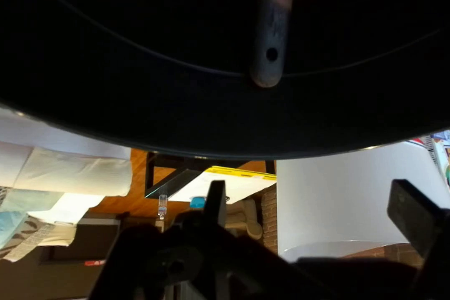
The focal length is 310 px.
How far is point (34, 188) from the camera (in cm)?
142.2
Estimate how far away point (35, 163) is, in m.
1.38
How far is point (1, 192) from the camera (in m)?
1.42
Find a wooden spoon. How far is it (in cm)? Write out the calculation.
Position in the image: (269, 68)
Opposite edges: (255, 41), (285, 45)
Span in pixels = √((285 - 255)² + (45 - 41)²) = 30 px
Physical span ≈ 2.1 cm
Depth = focal length · physical span / span in pixels = 310 · 2.1 / 30 = 21.7 cm
